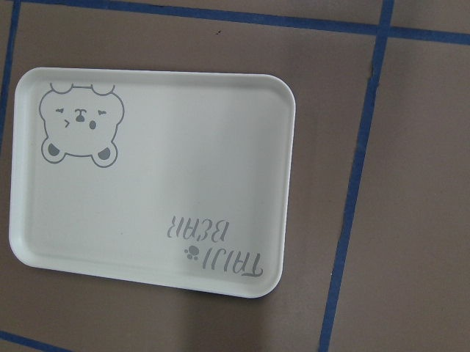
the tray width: 30.7 centimeters.
